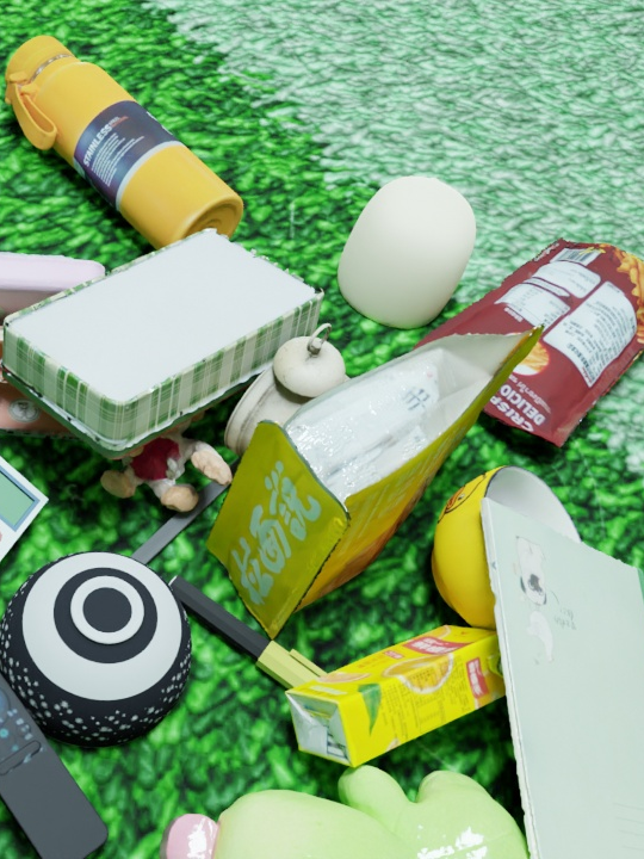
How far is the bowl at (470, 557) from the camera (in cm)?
73.0
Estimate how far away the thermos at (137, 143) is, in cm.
89.3
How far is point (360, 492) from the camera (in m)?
0.672
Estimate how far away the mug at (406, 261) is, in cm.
88.8
